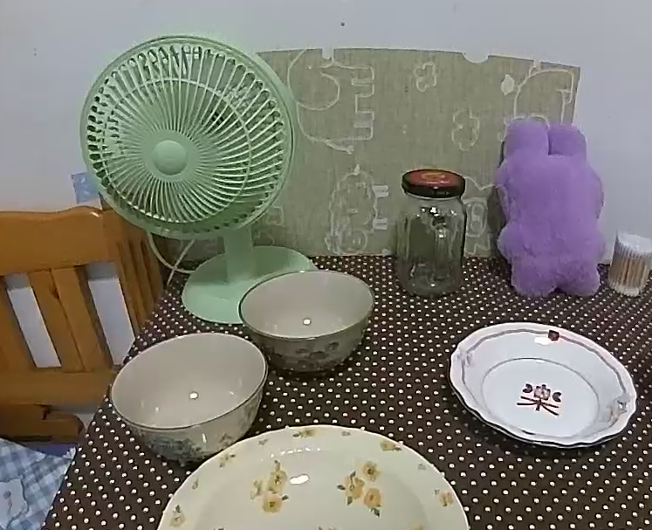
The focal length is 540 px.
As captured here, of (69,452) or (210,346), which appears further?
(69,452)

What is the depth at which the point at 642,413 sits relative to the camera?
0.432 m

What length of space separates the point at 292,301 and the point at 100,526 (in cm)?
28.2

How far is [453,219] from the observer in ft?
1.915

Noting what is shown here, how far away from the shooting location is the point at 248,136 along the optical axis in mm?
468

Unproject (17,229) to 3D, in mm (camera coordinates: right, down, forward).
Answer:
(-458, -78, 711)

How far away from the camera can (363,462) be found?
368 mm

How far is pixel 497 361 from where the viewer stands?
1.626 feet

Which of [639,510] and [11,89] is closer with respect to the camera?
[639,510]

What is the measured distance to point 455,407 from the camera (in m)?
0.456

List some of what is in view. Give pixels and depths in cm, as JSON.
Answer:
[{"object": "green fan", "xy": [189, 153], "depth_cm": 47.1}]

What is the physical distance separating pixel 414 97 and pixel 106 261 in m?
0.470

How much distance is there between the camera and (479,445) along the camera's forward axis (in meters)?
0.411

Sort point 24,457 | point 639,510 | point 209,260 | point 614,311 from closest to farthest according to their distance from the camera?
point 639,510
point 614,311
point 209,260
point 24,457

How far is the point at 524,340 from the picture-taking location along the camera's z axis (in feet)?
1.660

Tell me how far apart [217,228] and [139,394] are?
0.651ft

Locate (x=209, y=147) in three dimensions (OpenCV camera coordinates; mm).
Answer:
(-104, -109, 470)

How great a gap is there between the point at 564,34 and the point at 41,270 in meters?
0.794
